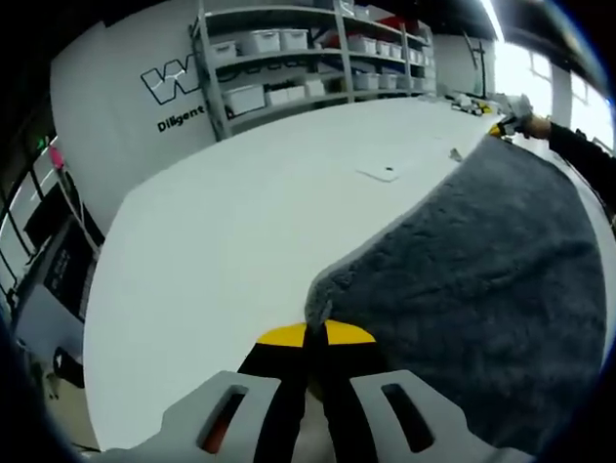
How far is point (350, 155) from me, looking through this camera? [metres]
The depth is 0.333 m.

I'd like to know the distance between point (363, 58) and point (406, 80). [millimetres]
Around 812 mm.

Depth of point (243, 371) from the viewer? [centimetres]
About 6.4 cm.

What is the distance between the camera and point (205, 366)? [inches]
Close to 4.4 in.

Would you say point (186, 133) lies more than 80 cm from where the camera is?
Yep.

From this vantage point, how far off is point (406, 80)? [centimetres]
About 250.5 cm.

